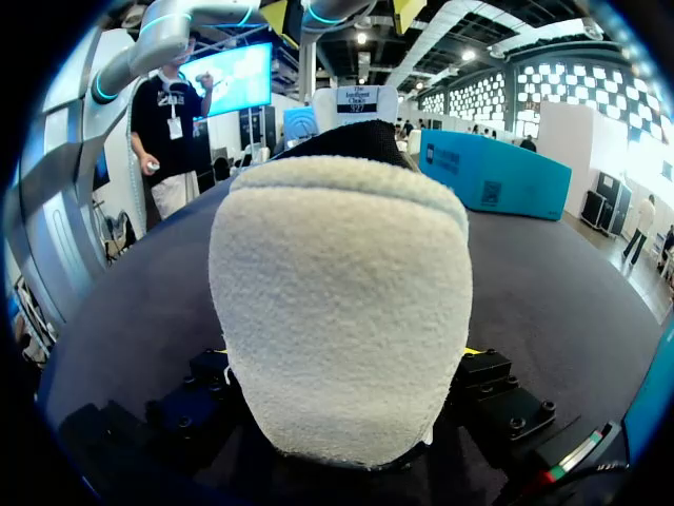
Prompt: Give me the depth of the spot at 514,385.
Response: 5.3 centimetres

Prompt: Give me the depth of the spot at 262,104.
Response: 143.5 centimetres

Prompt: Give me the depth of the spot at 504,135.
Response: 404.5 centimetres

